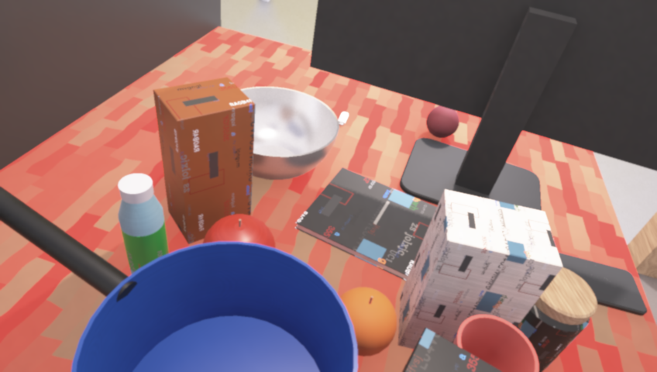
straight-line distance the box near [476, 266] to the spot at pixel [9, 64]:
60.2 cm
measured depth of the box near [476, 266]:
37.2 cm
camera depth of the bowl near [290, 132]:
71.5 cm
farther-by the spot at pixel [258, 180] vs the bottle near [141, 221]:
21.8 cm
